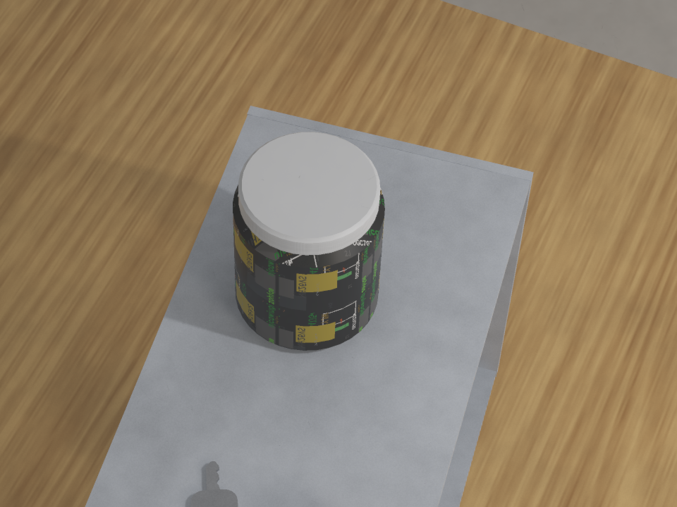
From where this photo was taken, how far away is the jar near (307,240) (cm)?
roughly 100.9 centimeters

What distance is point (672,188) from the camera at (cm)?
roughly 147.4 centimeters

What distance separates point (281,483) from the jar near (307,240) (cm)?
roughly 14.2 centimeters

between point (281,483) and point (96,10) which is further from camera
point (96,10)

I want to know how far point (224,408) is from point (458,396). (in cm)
roughly 13.6 centimeters

